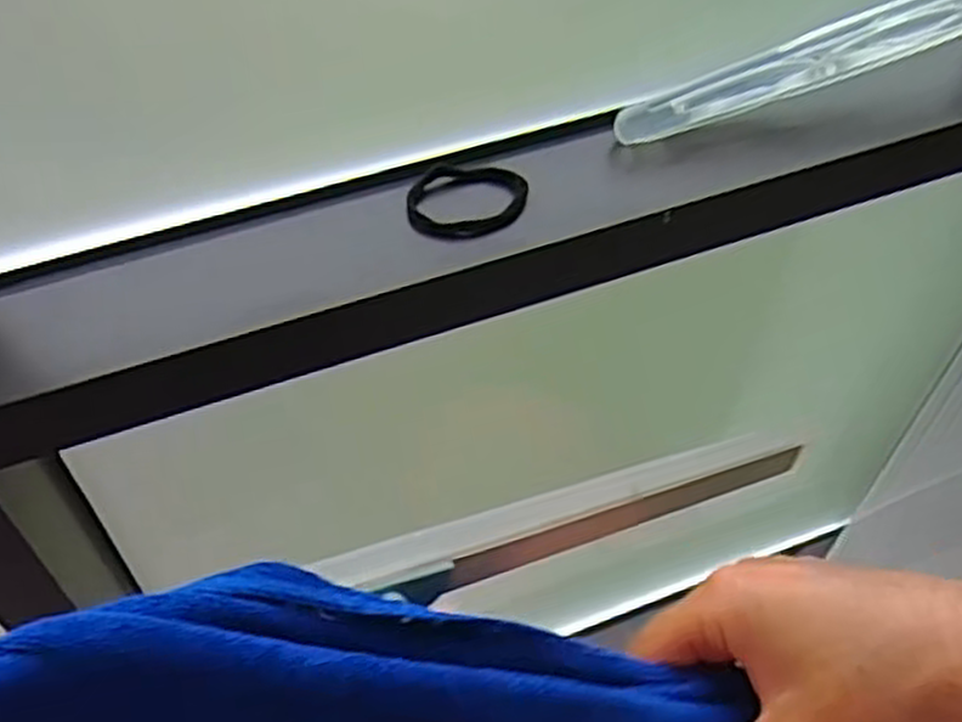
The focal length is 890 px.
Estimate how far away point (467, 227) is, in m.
0.46
